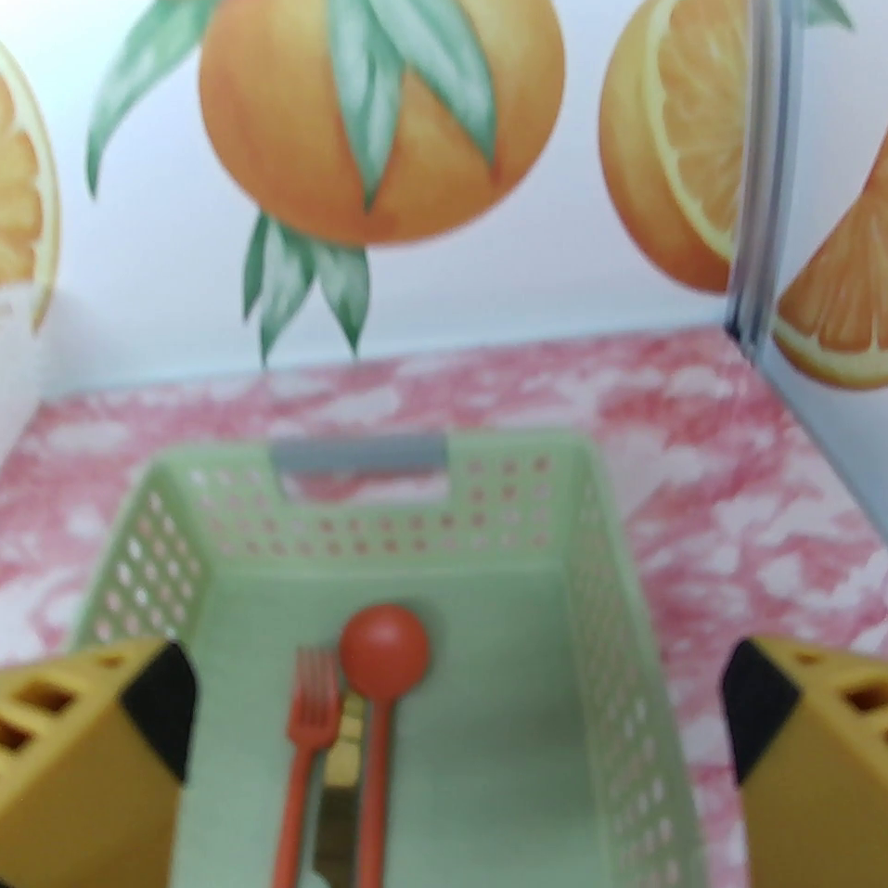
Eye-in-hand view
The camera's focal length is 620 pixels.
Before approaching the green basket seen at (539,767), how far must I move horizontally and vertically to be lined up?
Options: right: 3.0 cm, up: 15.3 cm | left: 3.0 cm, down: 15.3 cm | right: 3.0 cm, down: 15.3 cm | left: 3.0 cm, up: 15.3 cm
right: 3.0 cm, down: 15.3 cm
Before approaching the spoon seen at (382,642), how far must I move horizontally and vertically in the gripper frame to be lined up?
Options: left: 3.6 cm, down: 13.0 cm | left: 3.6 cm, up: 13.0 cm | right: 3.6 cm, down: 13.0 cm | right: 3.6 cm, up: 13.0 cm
left: 3.6 cm, down: 13.0 cm
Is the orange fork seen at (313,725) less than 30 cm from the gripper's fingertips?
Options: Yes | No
Yes
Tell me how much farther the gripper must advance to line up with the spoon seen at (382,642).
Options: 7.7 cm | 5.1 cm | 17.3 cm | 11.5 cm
11.5 cm
